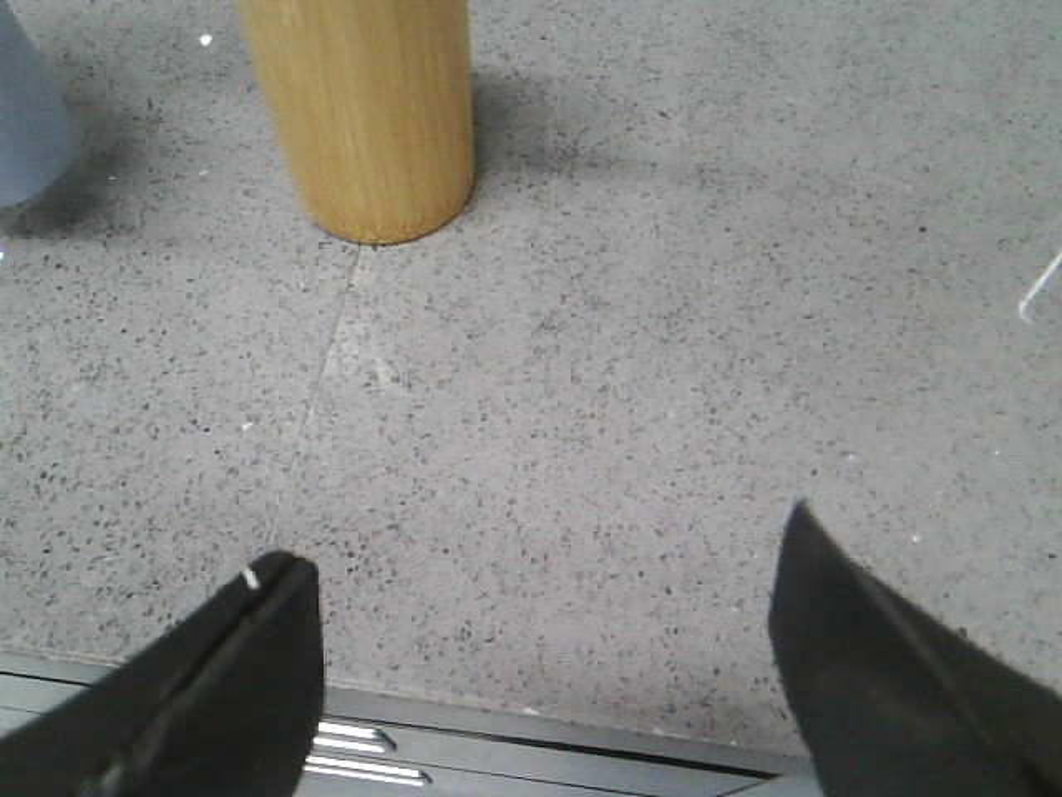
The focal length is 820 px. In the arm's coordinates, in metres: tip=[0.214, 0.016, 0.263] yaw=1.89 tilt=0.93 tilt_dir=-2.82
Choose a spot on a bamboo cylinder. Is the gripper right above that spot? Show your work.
Bamboo cylinder: at (367, 82)
Where the gripper would land: (552, 766)
Error right in the image ≈ -0.056 m
Error up in the image ≈ 0.199 m
Image right, in the arm's axes = (cos(yaw), sin(yaw)) = (cos(1.89), sin(1.89)) = (-0.314, 0.949)
Image up, in the arm's axes = (-sin(yaw), cos(yaw)) = (-0.949, -0.314)
Move = error right × image right + error up × image up = -0.056 × (-0.314, 0.949) + 0.199 × (-0.949, -0.314) = (-0.171, -0.116) m
Target = tip + move = (0.214, 0.016) + (-0.171, -0.116) = (0.043, -0.100) m
Length of the move = √((-0.171)² + (-0.116)²) = 0.207 m
Lined up (within 0.02 m)? 0.207 ≥ 0.02, so no
